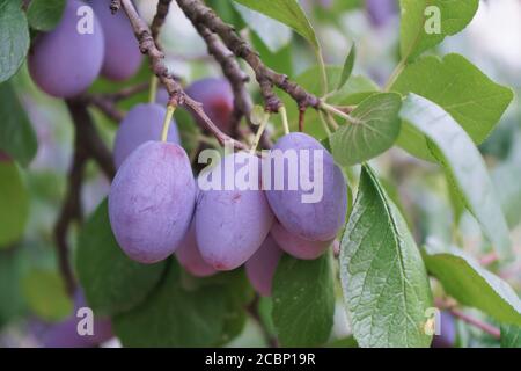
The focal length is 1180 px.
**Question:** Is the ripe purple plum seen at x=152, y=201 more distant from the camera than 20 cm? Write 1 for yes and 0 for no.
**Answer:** 1

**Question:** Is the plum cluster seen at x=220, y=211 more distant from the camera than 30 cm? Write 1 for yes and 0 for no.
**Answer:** 1

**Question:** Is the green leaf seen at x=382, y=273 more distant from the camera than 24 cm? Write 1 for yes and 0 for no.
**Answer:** 1

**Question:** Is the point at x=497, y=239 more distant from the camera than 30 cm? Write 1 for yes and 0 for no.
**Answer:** 1

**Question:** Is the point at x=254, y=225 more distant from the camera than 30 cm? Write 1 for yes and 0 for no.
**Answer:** 1

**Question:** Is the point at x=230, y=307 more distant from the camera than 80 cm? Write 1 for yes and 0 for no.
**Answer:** 0

